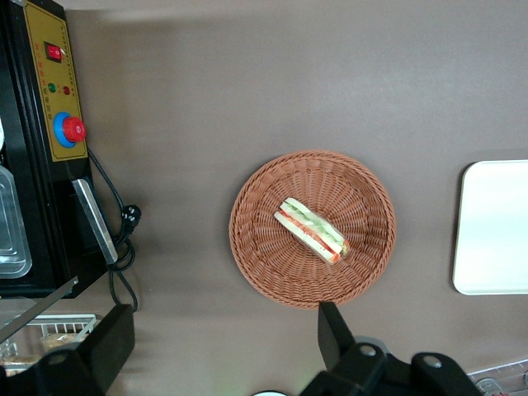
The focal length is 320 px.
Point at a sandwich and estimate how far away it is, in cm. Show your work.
Pixel: (312, 229)
Edge pixels: (302, 241), (322, 218)
Size in the image = sqrt((322 - 302)^2 + (241 - 218)^2) = 30 px
Physical size: about 4.9 cm
Distance from the camera = focal length * physical size / size in the image = 320 * 4.9 / 30 = 52.3 cm
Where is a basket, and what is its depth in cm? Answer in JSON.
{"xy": [264, 257], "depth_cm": 62.2}
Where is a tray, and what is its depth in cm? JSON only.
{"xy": [495, 232], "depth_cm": 60.7}
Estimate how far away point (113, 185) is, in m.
0.615
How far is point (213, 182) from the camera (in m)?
0.608
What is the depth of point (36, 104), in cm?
47.0
